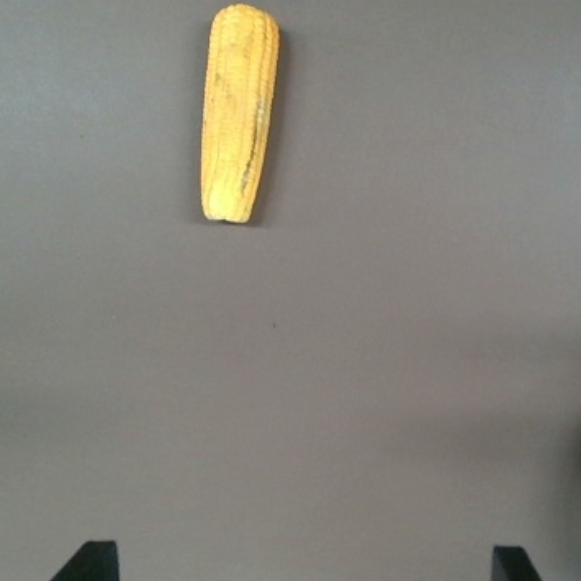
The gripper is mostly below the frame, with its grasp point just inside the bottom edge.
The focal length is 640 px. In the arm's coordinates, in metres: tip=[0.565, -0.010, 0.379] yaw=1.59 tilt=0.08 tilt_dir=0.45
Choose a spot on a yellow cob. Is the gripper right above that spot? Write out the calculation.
Yellow cob: at (244, 33)
Going straight down, the gripper lands at: (320, 315)
Error right in the image ≈ -0.049 m
Error up in the image ≈ 0.212 m
Image right, in the arm's axes = (cos(yaw), sin(yaw)) = (cos(1.59), sin(1.59)) = (-0.019, 1.000)
Image up, in the arm's axes = (-sin(yaw), cos(yaw)) = (-1.000, -0.019)
Move = error right * image right + error up * image up = -0.049 * (-0.019, 1.000) + 0.212 * (-1.000, -0.019) = (-0.211, -0.053) m
Goal = tip + move = (0.565, -0.010) + (-0.211, -0.053) = (0.354, -0.063) m
Distance to move = sqrt((-0.211)^2 + (-0.053)^2) = 0.218 m
Lined up (within 0.02 m)? 0.218 >= 0.02, so no
